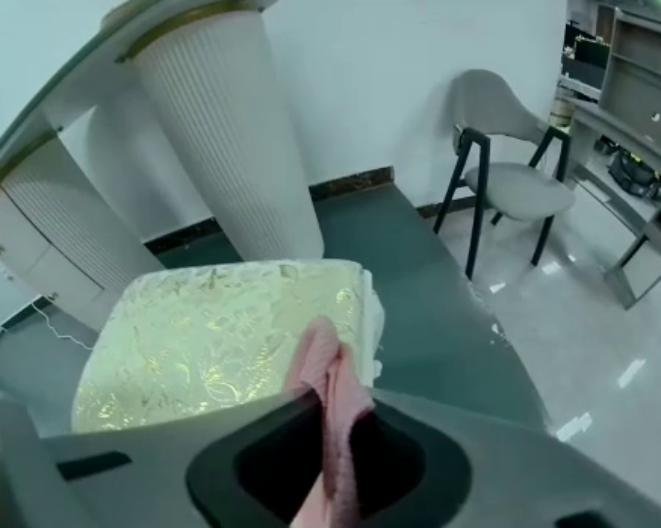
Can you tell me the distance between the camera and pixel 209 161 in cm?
42.0

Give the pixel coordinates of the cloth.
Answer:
[332, 413]

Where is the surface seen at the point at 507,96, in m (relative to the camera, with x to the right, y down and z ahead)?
(0.734, -0.708, 0.679)

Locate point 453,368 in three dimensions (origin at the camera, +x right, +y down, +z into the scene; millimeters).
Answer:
(308, 261, 496)

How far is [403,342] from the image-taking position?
22.42 inches

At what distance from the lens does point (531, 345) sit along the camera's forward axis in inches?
28.13

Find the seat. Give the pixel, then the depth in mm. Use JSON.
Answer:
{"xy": [201, 339], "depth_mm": 186}

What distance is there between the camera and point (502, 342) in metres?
0.501

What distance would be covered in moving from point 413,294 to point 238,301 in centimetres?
56.6

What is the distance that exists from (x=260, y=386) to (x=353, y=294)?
0.111 metres

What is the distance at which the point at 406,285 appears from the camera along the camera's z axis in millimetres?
682

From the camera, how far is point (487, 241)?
3.582ft

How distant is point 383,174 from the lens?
3.351 feet

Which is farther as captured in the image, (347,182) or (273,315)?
(347,182)

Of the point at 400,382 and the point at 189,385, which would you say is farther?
the point at 400,382

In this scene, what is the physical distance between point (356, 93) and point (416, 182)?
20.94 inches

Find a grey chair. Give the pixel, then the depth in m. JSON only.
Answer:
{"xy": [505, 142], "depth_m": 0.890}

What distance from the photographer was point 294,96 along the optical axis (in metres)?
0.716

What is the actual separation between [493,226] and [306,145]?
1.118m

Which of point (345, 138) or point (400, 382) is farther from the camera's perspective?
point (345, 138)
